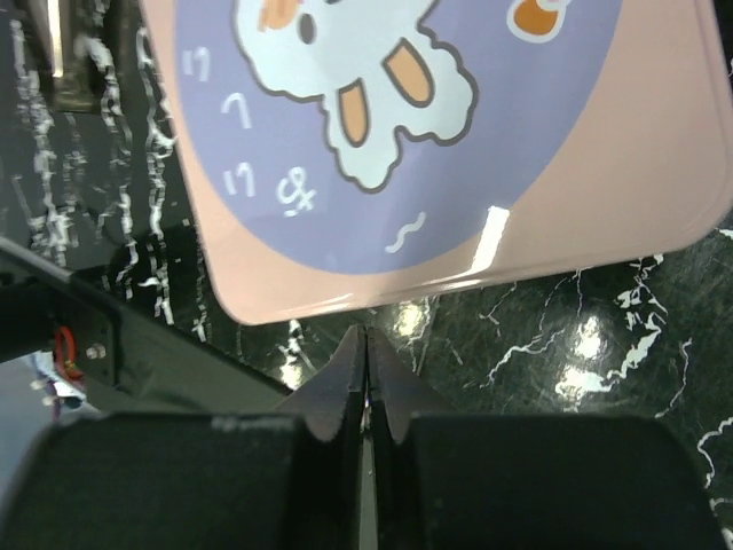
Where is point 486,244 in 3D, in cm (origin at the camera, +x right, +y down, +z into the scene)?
(3.4, -1.1, 13.4)

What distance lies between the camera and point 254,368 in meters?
0.298

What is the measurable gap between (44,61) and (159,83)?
3.46 inches

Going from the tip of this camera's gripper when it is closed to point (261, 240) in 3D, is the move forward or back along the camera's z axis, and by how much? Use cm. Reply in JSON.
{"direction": "forward", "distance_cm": 2.8}

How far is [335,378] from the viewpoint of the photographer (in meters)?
0.098

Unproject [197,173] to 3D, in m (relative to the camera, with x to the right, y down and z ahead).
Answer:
(-0.073, -0.044, 0.187)

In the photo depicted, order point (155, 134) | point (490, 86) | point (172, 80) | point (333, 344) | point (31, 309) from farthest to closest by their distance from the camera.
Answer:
1. point (31, 309)
2. point (155, 134)
3. point (333, 344)
4. point (172, 80)
5. point (490, 86)

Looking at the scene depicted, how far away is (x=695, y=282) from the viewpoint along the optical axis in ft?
0.550

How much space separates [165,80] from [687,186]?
0.629 ft

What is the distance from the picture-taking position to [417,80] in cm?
13.3

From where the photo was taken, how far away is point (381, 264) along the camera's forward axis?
0.152 meters

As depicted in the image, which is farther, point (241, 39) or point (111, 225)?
point (111, 225)

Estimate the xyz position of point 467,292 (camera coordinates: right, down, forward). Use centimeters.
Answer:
(4.6, 0.6, 21.3)

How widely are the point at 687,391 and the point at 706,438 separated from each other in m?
0.021

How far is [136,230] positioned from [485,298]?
25.6 centimetres

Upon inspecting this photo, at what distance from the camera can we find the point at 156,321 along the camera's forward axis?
13.28 inches

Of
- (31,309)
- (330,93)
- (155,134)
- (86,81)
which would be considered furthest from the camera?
(31,309)

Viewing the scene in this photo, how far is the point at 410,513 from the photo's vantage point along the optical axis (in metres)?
0.040

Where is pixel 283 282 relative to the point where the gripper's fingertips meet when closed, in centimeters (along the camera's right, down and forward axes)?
(-3.3, -1.8, 2.9)

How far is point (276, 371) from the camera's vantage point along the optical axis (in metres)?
0.288

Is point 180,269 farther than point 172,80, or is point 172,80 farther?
point 180,269

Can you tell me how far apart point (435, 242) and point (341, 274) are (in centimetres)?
3.9

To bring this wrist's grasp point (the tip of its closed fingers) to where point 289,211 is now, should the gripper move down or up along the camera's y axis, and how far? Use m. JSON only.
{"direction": "up", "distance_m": 0.045}

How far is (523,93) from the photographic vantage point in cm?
11.8

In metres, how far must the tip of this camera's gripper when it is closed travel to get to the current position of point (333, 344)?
0.114

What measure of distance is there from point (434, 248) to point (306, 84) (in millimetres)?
72

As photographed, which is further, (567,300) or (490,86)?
(567,300)
